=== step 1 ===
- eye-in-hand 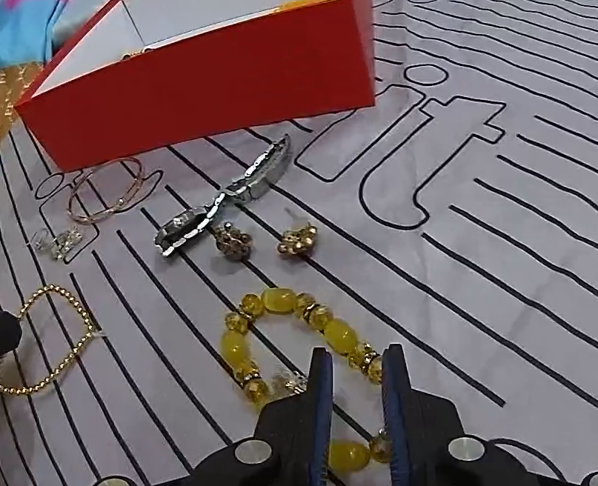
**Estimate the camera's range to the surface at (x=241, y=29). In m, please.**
Roughly 0.206 m

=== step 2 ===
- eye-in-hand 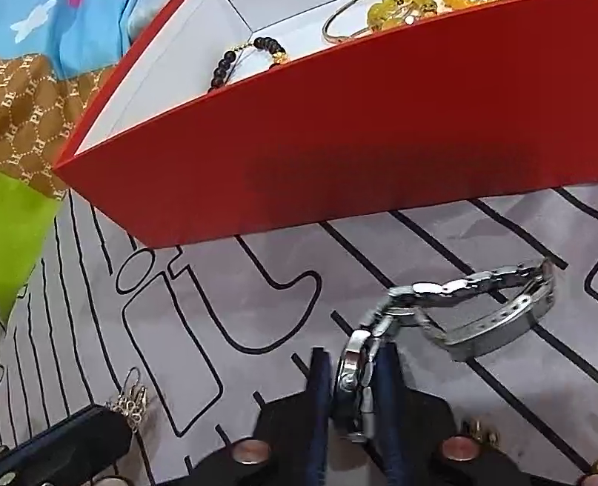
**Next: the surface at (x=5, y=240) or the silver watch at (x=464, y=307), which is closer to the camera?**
The silver watch at (x=464, y=307)

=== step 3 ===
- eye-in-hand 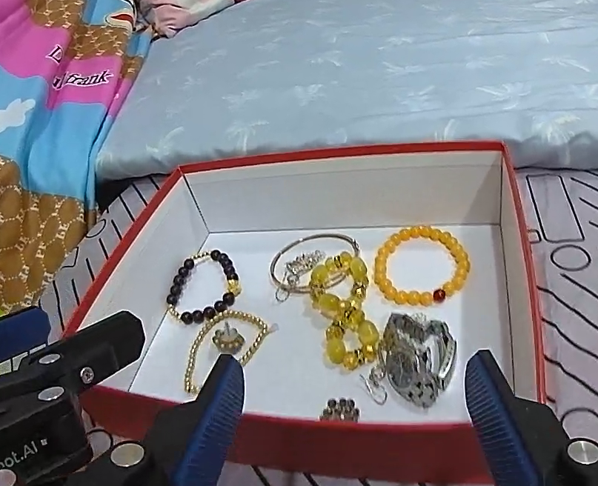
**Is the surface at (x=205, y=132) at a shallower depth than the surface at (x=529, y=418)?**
No

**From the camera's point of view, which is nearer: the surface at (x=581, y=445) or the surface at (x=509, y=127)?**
The surface at (x=581, y=445)

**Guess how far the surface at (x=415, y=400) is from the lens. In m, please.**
Roughly 0.209 m

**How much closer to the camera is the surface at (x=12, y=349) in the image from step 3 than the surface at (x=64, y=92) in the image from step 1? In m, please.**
0.072 m

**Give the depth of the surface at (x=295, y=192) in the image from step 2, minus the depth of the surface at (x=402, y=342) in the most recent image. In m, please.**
-0.072 m

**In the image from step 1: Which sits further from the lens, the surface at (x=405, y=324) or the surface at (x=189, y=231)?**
The surface at (x=189, y=231)

